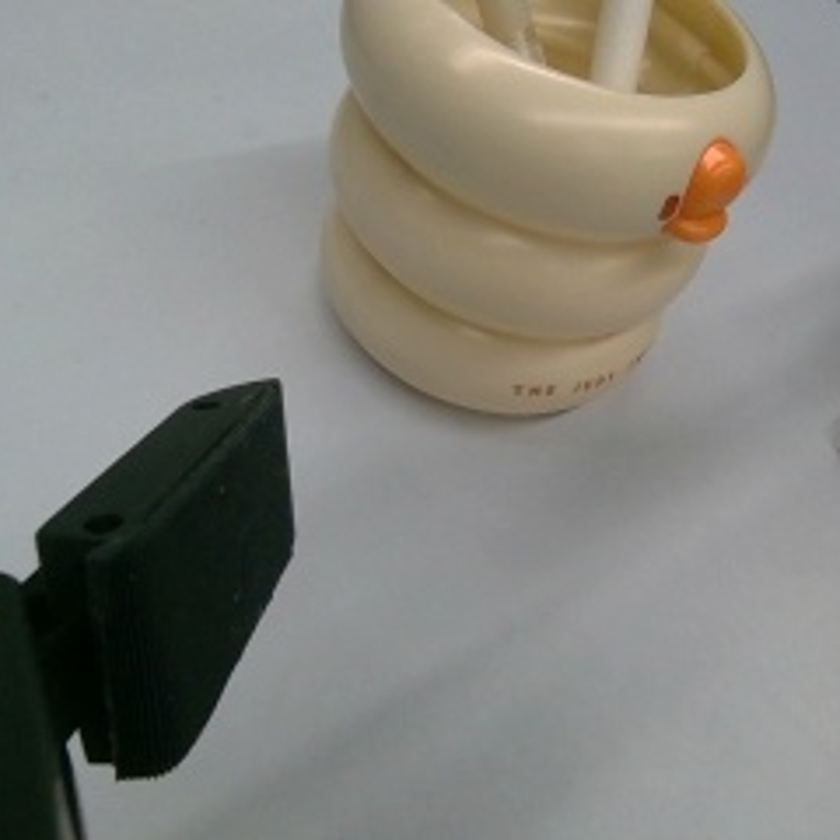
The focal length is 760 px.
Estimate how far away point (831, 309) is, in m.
0.295
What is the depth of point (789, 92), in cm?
39.7
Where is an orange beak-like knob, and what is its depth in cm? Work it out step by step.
Pixel: (705, 190)
Edges: (680, 241), (738, 149)
Apparent size = √((738 − 680)² + (241 − 149)²) = 109 px
Actual size ≈ 2.2 cm
Depth = focal length × actual size ÷ apparent size = 760 × 2.2 ÷ 109 = 15.3 cm
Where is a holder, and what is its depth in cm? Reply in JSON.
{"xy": [537, 225], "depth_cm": 15.9}
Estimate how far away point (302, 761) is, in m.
0.153
